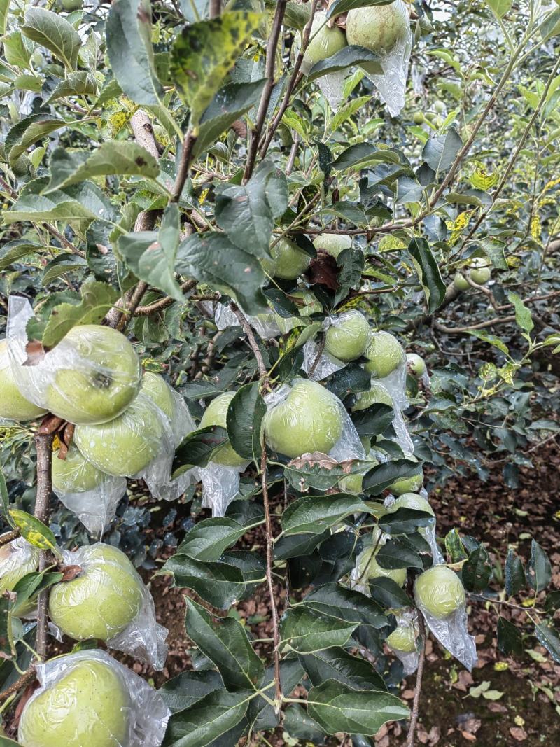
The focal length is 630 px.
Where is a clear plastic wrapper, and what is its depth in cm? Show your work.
Position in the image: (74, 369)
Edge pixels: (7, 339), (135, 396)
Apparent size = √((135 − 7)² + (396 − 339)²) = 140 px
True size ≈ 12.3 cm
Distance = focal length × true size / apparent size = 630 × 12.3 / 140 = 55.4 cm
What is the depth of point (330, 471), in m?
0.633
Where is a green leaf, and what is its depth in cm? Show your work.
Position in the image: (208, 57)
Edge pixels: (190, 127), (236, 10)
Apparent size = √((236 − 190)² + (127 − 10)²) = 126 px
True size ≈ 7.4 cm
Distance = focal length × true size / apparent size = 630 × 7.4 / 126 = 37.0 cm
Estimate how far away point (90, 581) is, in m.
0.640
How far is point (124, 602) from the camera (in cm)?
65.9
